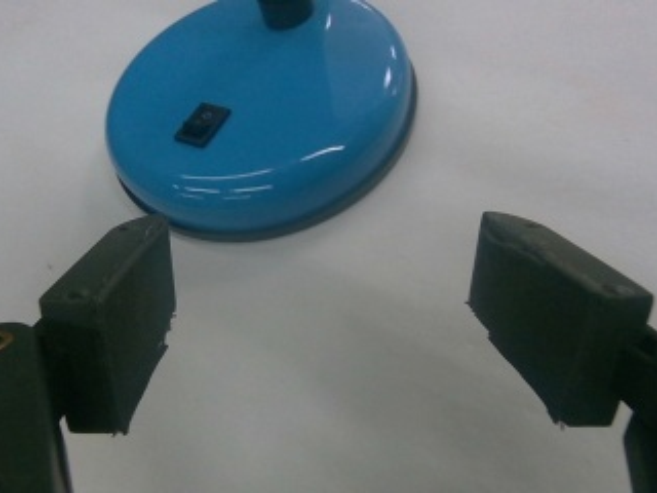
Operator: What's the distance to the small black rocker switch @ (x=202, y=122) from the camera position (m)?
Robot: 0.176 m.
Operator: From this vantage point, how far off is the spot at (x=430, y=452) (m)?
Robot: 0.131 m.
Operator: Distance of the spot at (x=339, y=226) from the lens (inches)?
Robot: 6.8 in.
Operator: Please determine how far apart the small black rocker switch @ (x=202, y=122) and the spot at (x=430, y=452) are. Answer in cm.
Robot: 14.3 cm.
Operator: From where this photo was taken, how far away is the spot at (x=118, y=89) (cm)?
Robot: 19.9 cm.
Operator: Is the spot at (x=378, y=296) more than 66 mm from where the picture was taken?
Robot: Yes.
